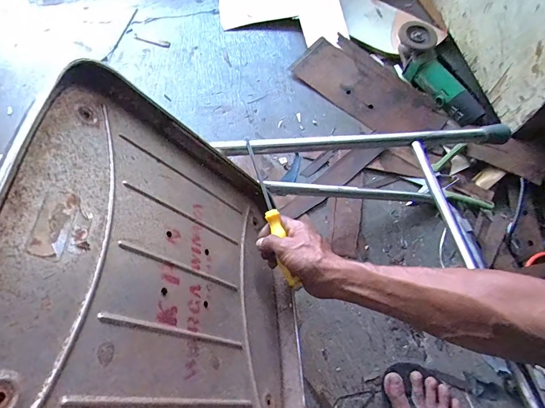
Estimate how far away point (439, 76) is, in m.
0.746
